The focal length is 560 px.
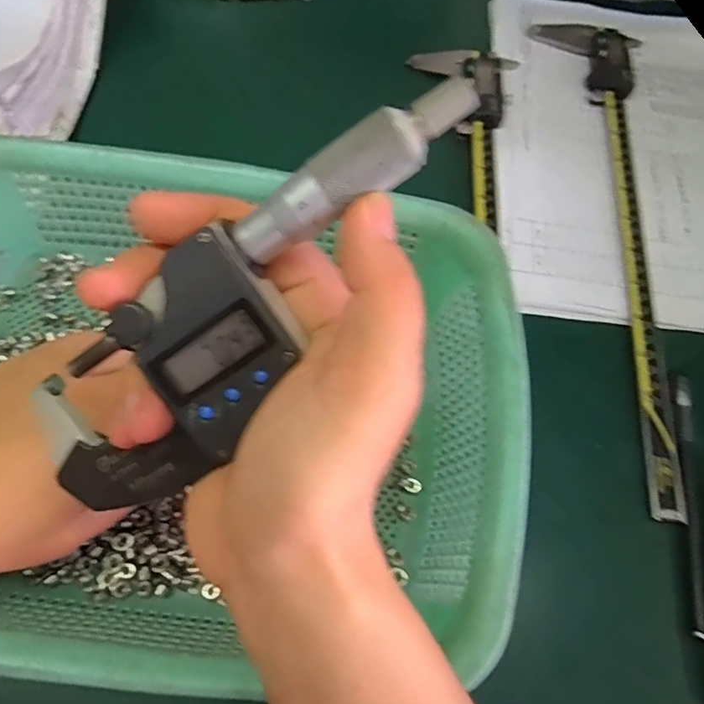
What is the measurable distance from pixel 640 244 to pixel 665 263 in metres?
0.021

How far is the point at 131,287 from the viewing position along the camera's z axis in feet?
0.511

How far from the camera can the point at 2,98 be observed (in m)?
0.327

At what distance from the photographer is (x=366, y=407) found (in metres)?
0.131

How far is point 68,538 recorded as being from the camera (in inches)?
8.74

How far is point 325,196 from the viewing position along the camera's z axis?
146 mm

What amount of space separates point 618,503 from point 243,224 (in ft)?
0.893

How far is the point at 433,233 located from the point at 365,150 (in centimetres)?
14.2

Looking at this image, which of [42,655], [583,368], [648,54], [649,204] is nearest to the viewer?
[42,655]

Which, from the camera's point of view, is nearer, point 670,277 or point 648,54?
point 670,277

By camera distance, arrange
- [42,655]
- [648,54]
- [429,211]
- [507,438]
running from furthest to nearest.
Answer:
1. [648,54]
2. [429,211]
3. [507,438]
4. [42,655]

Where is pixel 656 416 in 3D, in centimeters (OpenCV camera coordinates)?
(17.4, 3.6, 31.8)

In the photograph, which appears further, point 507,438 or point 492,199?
point 492,199

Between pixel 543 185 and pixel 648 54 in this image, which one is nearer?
pixel 543 185

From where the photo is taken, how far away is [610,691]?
1.055ft

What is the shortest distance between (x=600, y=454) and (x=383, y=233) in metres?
0.245

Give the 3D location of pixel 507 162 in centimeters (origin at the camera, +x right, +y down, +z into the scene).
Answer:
(10.9, -13.3, 38.9)

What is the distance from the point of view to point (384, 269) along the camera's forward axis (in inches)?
5.41

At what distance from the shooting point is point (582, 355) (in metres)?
0.340

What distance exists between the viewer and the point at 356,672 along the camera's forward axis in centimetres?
14.1

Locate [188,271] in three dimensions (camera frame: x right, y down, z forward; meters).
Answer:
(-0.044, -0.021, 0.148)

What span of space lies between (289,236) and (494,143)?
0.953ft

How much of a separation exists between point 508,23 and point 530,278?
23.6 centimetres
